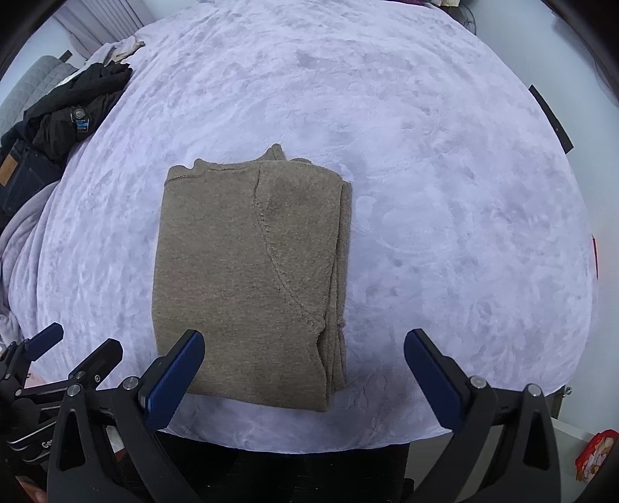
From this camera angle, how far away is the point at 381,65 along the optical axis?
0.295m

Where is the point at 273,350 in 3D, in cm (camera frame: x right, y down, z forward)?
(-2.7, 8.1, 20.9)

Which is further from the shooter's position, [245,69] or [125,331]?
[245,69]

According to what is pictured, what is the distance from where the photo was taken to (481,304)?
215mm

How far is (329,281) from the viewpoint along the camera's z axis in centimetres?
21.5

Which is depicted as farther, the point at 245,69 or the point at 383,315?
the point at 245,69

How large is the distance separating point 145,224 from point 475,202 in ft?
1.570

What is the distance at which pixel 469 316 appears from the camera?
21.6cm

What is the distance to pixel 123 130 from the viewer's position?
37.3 centimetres

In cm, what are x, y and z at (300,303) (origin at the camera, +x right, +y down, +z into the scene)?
(-0.2, 3.6, 21.0)

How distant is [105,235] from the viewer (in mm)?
329

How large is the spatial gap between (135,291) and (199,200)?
18.1cm

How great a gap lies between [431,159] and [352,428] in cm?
34.6

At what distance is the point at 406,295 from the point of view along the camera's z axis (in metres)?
0.233

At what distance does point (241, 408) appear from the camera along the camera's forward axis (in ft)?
0.795

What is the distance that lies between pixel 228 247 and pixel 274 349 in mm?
110

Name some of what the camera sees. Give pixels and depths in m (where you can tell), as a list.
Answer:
- brown knitted garment (240, 270): 0.226 m
- red packet (596, 452)
- lilac fleece bed cover (444, 193): 0.248 m
- black jacket (74, 108)

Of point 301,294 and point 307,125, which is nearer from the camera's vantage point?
point 301,294
